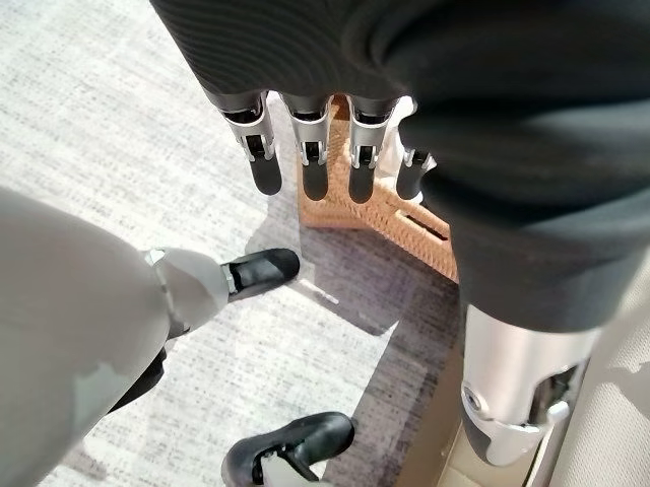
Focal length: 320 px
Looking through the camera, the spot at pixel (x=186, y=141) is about 21.9 inches away.
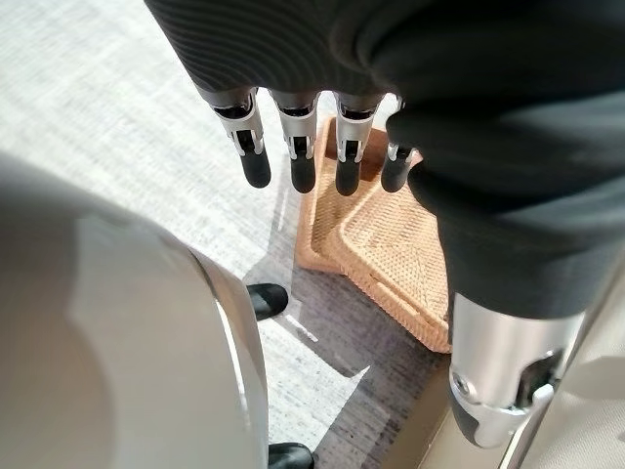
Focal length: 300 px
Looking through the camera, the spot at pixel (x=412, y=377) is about 24.2 inches away.
